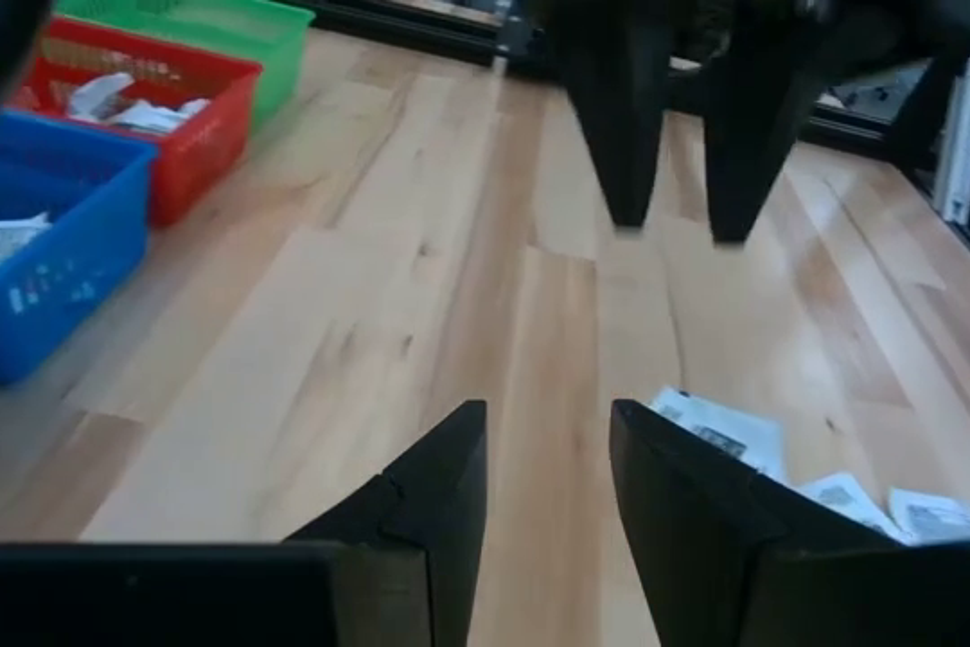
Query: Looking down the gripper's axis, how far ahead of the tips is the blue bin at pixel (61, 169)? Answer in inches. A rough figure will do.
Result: 7 inches along the approach axis.
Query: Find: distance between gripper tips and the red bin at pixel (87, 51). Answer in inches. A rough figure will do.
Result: About 16 inches from the red bin at pixel (87, 51).
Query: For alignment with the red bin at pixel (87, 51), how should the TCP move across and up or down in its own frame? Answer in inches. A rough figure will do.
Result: The in-plane displacement from the gripper axis to the red bin at pixel (87, 51) amounts to 10 inches left and 4 inches up.
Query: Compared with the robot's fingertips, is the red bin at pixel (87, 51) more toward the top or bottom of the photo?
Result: The red bin at pixel (87, 51) is nearer the top of the photo than the robot's fingertips.
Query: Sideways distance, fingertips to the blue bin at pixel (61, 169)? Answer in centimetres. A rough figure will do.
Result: Looks like 21 centimetres left.
